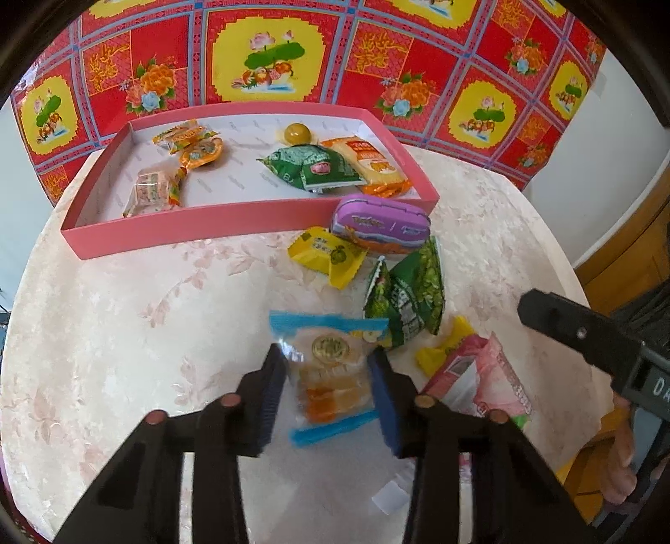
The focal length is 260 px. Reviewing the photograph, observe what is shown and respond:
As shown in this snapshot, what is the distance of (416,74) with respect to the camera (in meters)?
0.21

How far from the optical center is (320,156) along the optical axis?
0.16 m

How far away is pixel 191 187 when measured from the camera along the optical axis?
0.17m

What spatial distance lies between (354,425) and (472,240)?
19.9 centimetres

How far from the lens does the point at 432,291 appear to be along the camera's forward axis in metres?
0.14

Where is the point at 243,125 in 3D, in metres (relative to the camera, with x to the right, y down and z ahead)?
(-0.090, -0.176, 0.233)

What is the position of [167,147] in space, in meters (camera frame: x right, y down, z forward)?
(-0.160, -0.141, 0.197)

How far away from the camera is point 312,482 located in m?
0.10

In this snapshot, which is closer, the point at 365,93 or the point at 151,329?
the point at 151,329

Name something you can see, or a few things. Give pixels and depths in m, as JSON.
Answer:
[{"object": "table", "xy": [126, 335], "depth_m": 0.111}, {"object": "blue-edged packet", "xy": [331, 364], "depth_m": 0.104}, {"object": "pink tray", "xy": [201, 228], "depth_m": 0.143}]

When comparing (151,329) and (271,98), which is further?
(271,98)

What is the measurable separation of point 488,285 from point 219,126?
1.019ft

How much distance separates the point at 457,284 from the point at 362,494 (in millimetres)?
157

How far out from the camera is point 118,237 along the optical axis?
0.12 m

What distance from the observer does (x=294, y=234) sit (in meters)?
0.17

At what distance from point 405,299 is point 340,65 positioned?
0.25 m

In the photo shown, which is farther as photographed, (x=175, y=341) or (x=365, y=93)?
(x=365, y=93)

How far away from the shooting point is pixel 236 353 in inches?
4.83
